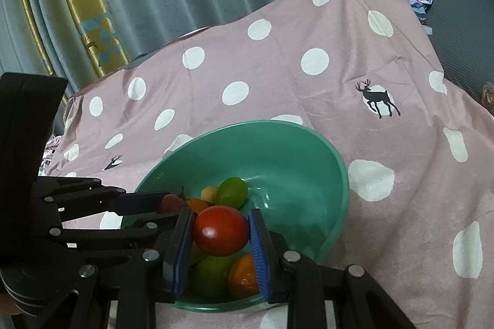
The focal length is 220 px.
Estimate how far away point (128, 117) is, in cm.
63.3
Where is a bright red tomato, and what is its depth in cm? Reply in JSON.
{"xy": [220, 230], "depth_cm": 10.3}
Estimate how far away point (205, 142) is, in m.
0.26
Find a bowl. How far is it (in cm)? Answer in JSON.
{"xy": [292, 162], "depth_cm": 23.0}
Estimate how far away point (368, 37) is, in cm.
31.5
